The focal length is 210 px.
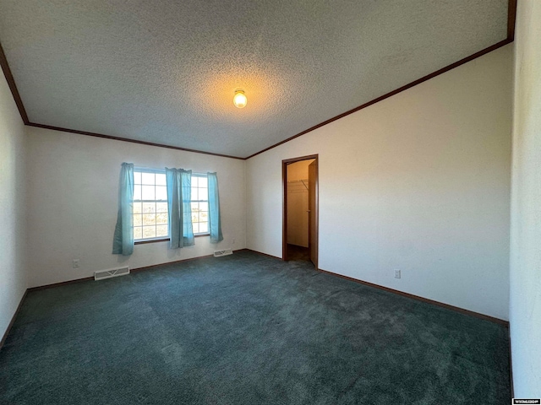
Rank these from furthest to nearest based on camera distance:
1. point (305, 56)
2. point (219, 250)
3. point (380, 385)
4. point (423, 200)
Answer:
point (219, 250) > point (423, 200) > point (305, 56) > point (380, 385)

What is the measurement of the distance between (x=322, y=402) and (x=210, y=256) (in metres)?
3.80

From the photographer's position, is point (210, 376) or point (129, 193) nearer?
point (210, 376)

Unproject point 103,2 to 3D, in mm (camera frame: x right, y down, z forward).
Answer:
(-1170, -1401, 1462)

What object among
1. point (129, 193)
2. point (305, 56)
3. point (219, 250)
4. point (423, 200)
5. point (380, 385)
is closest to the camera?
point (380, 385)

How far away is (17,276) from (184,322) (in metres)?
2.06

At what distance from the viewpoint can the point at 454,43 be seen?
2.06m

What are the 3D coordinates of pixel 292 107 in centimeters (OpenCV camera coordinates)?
(32, -140, 307)

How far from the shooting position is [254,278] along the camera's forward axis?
135 inches

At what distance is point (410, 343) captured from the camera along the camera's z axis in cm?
183

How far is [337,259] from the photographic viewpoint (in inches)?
138

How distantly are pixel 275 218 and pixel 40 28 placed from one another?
390 centimetres

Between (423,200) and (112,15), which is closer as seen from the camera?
(112,15)

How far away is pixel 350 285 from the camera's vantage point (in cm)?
311

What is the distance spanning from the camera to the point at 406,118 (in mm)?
2738

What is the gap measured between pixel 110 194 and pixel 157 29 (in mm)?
2847

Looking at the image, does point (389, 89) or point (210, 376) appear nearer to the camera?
point (210, 376)

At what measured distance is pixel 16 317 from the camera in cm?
223

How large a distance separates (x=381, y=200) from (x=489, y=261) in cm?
126

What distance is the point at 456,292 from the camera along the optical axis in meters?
2.39

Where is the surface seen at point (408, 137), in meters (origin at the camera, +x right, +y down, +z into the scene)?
(1.81, -0.86, 2.73)

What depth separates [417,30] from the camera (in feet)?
6.16

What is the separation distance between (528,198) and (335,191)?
8.55 ft
